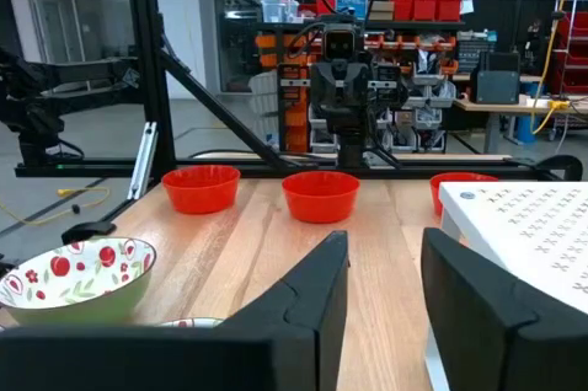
Horizontally, the top bowl seen at <79, 284> is offset from the gripper to the left.
In the wrist camera image, pointing straight at the top bowl seen at <79, 284> requires the gripper to move down.
The distance between the lens and the top bowl seen at <79, 284> is 39.5 centimetres.
